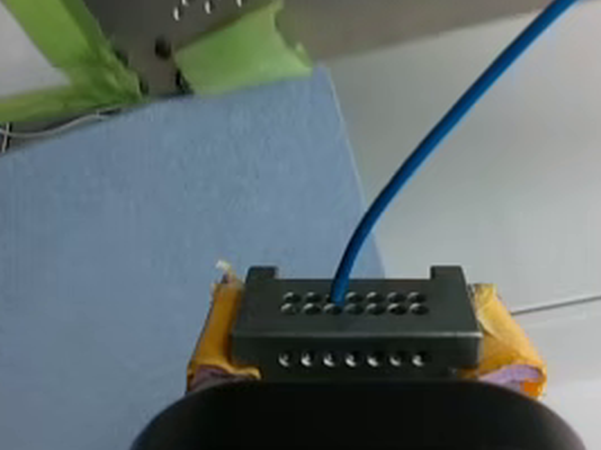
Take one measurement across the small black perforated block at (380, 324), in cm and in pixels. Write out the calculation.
True size ≈ 4.0 cm
Endpoints: (235, 324), (478, 324)
Size in the image = 478 - 235 = 243 px
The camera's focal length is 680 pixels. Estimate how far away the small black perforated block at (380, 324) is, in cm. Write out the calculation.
Distance from the camera = focal length × true size / size in the image = 680 × 4.0 / 243 = 11.2 cm
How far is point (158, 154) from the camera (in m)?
0.503
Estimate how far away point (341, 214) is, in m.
0.605
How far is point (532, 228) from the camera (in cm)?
85.5
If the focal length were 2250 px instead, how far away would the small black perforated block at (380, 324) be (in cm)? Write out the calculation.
Distance from the camera = focal length × true size / size in the image = 2250 × 4.0 / 243 = 37.0 cm
